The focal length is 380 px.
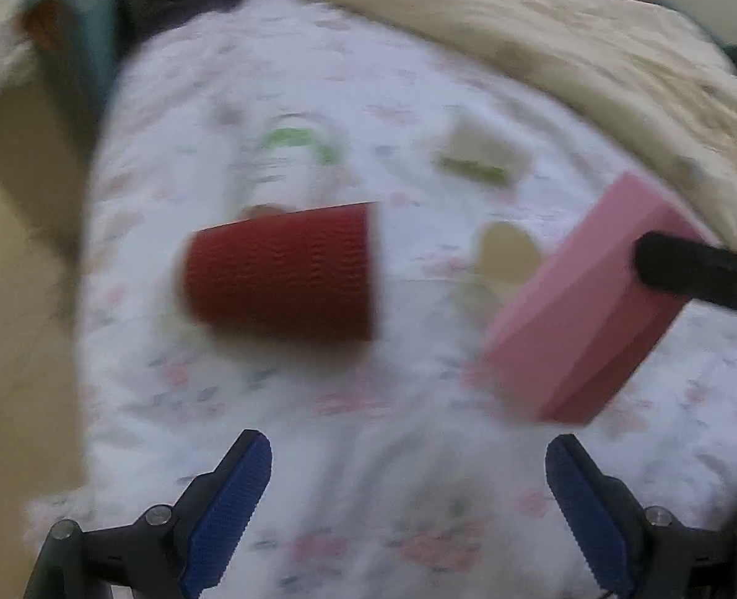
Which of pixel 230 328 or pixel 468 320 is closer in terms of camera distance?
pixel 230 328

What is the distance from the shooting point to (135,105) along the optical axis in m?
0.339

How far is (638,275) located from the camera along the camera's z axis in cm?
9.8

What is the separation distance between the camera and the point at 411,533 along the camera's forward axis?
189 mm

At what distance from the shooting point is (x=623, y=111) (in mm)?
377

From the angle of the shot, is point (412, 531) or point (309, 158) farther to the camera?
point (309, 158)

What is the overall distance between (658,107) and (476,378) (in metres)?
0.546

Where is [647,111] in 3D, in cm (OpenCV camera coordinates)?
(36.7, -27.0, 37.0)

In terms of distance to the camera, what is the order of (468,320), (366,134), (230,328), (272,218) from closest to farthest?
(272,218)
(230,328)
(468,320)
(366,134)

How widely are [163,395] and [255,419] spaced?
6.3 centimetres

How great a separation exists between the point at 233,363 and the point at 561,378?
0.638 feet

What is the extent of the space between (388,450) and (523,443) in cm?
9.3

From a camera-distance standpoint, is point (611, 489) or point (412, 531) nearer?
point (611, 489)

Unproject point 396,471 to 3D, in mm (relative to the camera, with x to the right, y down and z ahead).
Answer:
(15, 101, 210)

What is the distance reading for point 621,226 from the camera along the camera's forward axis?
0.103 meters

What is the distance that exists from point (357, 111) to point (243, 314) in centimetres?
28.0

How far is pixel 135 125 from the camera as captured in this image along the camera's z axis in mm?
325

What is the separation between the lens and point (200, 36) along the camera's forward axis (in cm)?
44.2

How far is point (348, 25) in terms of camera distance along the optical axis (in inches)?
19.87

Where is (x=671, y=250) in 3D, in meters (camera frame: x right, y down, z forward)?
(0.088, -0.017, 0.086)

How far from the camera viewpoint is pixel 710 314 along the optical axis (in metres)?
0.289

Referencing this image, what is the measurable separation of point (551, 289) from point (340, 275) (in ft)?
0.338

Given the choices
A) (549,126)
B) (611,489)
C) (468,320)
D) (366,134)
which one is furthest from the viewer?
(549,126)
